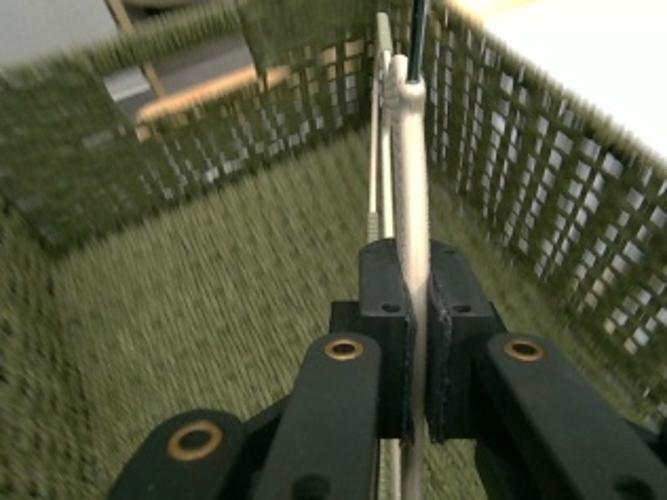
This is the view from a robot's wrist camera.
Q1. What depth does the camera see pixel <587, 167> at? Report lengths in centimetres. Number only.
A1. 18.1

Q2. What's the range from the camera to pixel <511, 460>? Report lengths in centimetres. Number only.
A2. 6.5

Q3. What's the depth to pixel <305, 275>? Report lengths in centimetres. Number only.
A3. 27.8

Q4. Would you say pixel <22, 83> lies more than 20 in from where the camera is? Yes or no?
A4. no

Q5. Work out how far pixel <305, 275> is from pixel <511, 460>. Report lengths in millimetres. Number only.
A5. 218

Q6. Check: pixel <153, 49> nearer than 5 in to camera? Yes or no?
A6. no

